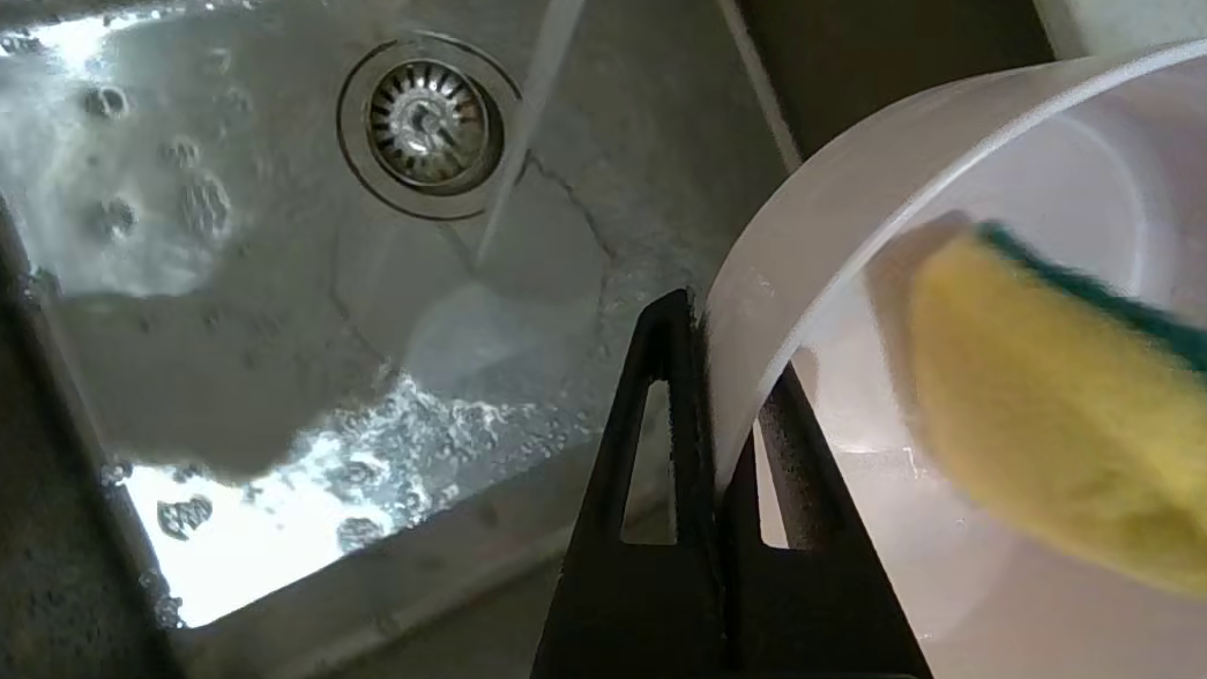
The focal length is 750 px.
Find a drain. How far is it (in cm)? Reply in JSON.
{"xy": [426, 102], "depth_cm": 47.2}
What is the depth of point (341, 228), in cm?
44.6
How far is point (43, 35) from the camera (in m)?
0.40
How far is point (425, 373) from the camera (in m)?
0.45
